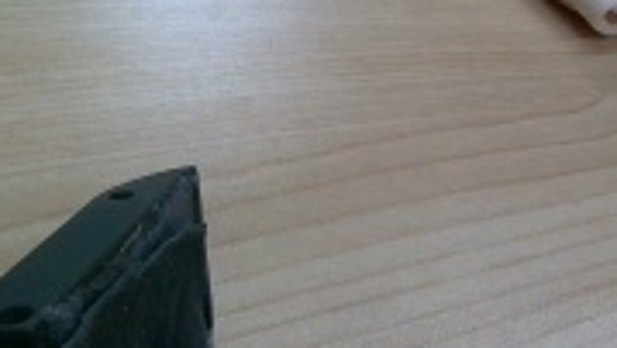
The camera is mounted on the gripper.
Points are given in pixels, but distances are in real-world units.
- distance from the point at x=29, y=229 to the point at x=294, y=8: 8.7 cm
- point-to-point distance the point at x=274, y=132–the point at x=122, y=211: 7.9 cm
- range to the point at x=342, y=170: 15.8 cm
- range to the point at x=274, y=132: 16.2 cm
